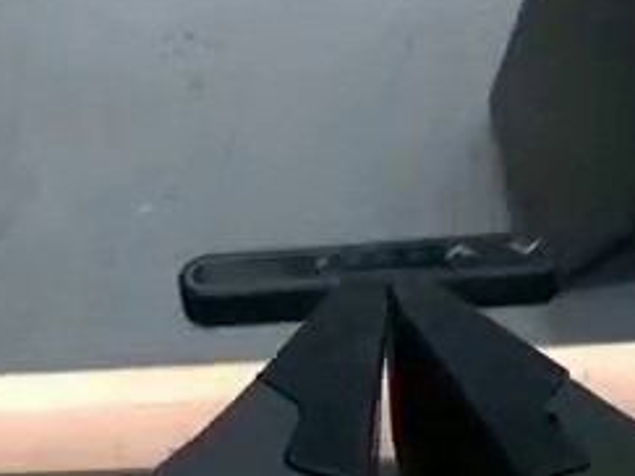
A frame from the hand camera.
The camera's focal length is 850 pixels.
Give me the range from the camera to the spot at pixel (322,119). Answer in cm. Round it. 107cm.
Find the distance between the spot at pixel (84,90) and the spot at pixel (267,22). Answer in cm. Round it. 26cm.
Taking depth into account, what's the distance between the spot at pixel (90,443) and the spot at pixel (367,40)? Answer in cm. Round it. 94cm.
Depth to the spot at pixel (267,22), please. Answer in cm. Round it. 111cm.
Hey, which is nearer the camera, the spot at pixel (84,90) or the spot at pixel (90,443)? The spot at pixel (90,443).
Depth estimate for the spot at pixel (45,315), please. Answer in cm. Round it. 105cm.
